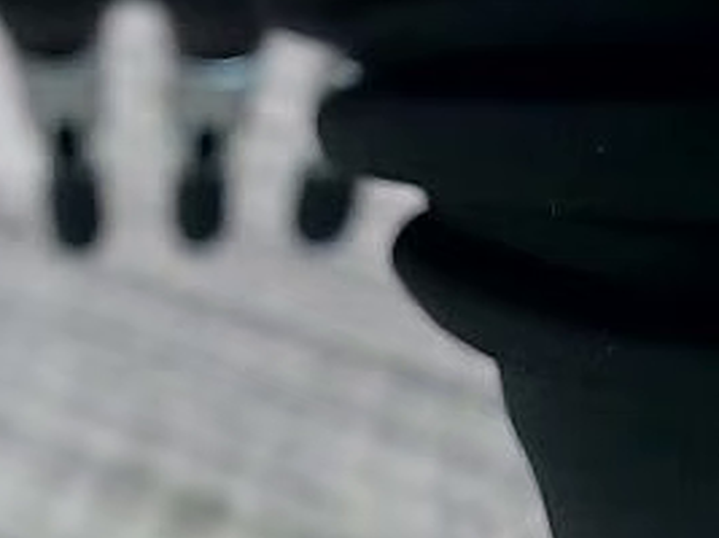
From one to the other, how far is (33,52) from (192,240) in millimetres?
73

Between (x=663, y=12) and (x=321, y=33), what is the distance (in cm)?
2.7

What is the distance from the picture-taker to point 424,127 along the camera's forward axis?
72 mm

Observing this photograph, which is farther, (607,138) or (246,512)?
(246,512)

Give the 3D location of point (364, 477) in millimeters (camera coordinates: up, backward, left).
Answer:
(-66, -268, -2)

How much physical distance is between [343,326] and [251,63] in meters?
0.170

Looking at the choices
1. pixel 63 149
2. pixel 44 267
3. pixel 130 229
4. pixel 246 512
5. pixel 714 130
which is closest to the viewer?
pixel 714 130

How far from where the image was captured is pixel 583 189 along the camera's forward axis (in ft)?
0.218

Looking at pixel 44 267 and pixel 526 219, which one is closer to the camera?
pixel 526 219

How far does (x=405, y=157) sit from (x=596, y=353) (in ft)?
0.072

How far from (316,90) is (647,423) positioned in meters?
0.348

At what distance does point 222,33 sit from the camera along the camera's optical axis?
13.5 centimetres

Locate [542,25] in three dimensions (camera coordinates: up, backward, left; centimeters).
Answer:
(1.6, -6.5, -1.2)

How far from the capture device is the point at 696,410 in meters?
0.072

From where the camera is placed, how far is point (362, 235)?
1.137 feet

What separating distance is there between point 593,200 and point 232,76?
9.7 centimetres

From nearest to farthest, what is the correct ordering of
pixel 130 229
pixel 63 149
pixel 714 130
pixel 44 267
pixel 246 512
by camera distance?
pixel 714 130 < pixel 63 149 < pixel 246 512 < pixel 44 267 < pixel 130 229

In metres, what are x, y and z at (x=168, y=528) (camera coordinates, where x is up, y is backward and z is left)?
(-0.078, -0.240, 0.056)

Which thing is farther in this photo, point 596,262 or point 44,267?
point 44,267

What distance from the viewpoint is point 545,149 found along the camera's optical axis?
0.066 metres

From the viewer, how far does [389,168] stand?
0.251 ft

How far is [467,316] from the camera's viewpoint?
0.078 metres

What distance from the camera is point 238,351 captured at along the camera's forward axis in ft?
0.965
